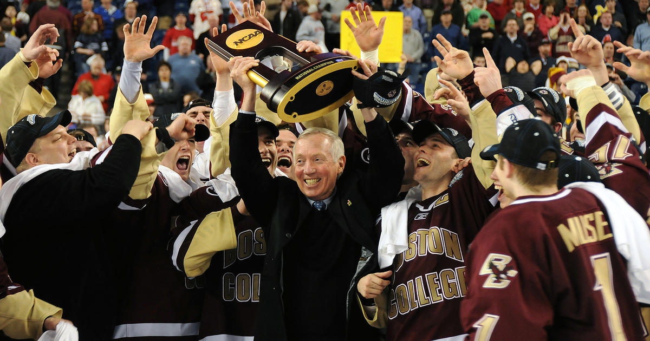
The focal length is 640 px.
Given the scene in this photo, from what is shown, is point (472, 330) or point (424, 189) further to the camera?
point (424, 189)

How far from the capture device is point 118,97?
341 centimetres

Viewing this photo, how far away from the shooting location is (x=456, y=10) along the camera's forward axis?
12156 mm

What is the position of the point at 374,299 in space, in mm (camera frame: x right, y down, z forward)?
(235, 612, 3018)

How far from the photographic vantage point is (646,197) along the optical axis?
115 inches

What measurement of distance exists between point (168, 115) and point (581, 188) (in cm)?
244

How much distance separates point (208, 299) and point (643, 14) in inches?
485

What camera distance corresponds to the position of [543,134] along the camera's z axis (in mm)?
2295

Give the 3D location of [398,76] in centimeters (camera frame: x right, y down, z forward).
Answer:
(34, -43, 293)

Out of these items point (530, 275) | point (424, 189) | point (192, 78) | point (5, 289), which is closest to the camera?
point (530, 275)

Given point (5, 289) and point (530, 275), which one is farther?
point (5, 289)

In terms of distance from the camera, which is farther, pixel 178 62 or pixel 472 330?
pixel 178 62

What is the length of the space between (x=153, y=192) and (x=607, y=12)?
11408 mm

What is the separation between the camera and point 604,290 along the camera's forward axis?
2.14 metres

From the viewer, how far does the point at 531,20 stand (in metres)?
11.8

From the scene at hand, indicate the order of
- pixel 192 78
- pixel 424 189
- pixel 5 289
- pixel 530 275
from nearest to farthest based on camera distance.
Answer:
1. pixel 530 275
2. pixel 5 289
3. pixel 424 189
4. pixel 192 78

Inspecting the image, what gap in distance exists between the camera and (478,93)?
3111 millimetres

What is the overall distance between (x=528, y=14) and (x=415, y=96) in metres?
9.40

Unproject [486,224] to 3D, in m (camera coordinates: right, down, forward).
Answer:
(0.58, 0.20, 2.29)

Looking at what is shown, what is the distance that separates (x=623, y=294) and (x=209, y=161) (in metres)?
2.33

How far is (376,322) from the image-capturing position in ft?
10.0

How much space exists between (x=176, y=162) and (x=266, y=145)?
2.52ft

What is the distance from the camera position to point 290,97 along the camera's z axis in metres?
2.80
